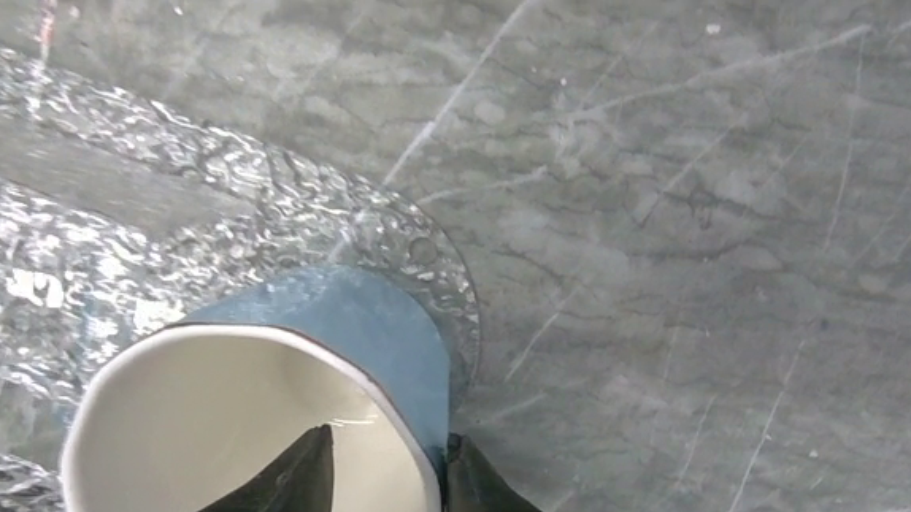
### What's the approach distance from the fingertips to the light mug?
Still 0.9cm.

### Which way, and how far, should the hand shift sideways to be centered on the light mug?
About 5.5cm to the left, I think.

